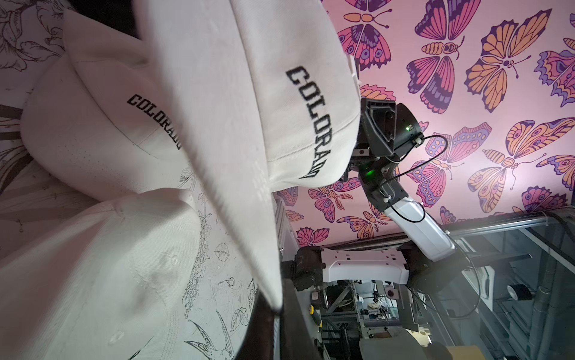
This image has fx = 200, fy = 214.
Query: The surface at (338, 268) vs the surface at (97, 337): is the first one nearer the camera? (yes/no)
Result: No
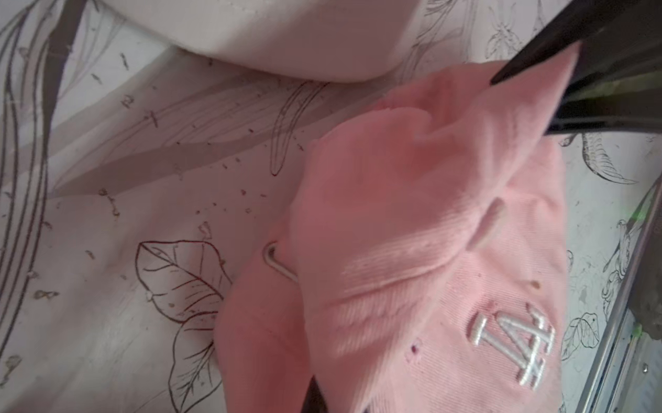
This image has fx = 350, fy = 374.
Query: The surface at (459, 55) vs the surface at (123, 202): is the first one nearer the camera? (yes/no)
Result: No
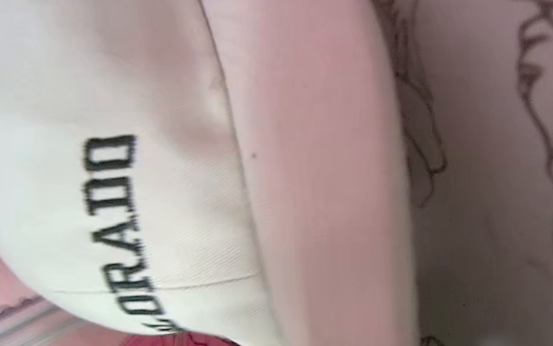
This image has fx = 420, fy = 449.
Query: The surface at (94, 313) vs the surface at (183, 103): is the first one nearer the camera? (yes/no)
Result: No
